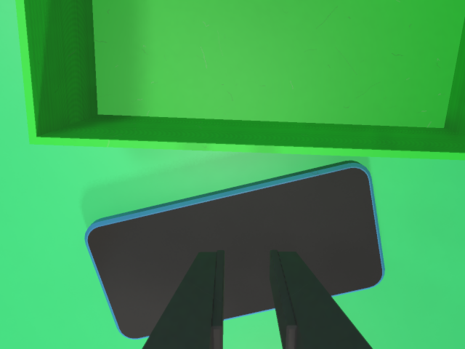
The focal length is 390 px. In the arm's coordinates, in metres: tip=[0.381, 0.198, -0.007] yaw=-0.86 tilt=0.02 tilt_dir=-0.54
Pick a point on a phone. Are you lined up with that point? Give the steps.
Phone: at (247, 233)
Going straight down, the gripper lands at: (238, 195)
Offset right in the picture ≈ 0.004 m
Offset up in the picture ≈ -0.020 m
Picture right, in the arm's axes = (cos(yaw), sin(yaw)) = (cos(-0.86), sin(-0.86)) = (0.652, -0.758)
Picture up, in the arm's axes = (-sin(yaw), cos(yaw)) = (0.758, 0.652)
Move = offset right × picture right + offset up × picture up = 0.004 × (0.652, -0.758) + (-0.020) × (0.758, 0.652) = (-0.013, -0.016) m
New position = tip + move = (0.381, 0.198) + (-0.013, -0.016) = (0.368, 0.182) m
Distance to move = √((-0.013)² + (-0.016)²) = 0.021 m
Lined up (within 0.02 m)? 0.021 ≥ 0.02, so no
